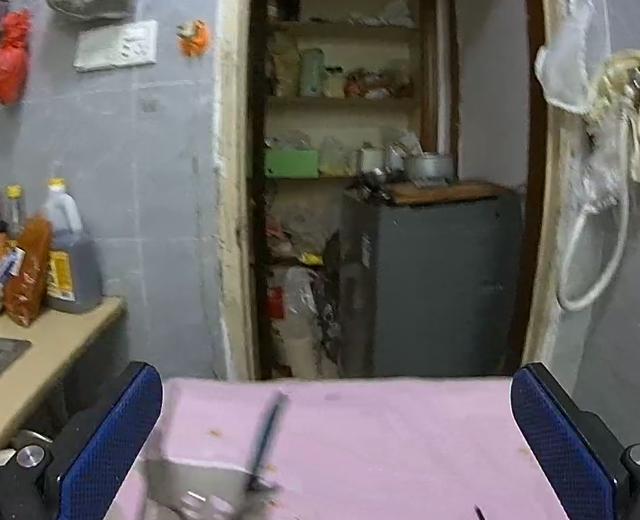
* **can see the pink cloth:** Yes
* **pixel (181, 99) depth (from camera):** 27.8 in
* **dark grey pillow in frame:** No
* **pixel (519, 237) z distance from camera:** 48.4 in
